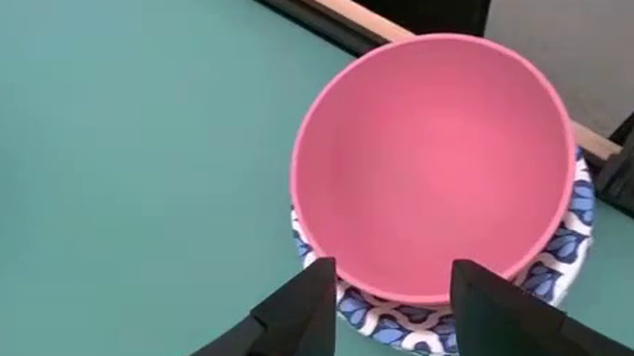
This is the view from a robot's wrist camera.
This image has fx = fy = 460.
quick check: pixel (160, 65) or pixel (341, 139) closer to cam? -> pixel (341, 139)
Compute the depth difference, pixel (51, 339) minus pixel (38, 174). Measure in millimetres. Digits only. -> -59
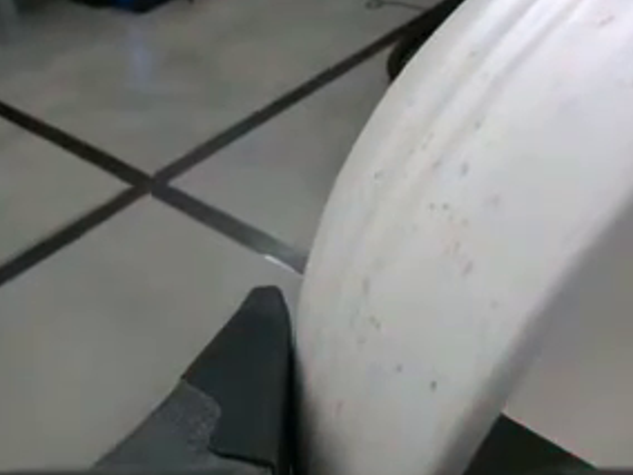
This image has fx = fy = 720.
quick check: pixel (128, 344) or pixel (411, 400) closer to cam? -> pixel (411, 400)
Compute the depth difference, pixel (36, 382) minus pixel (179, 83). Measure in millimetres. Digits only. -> -981
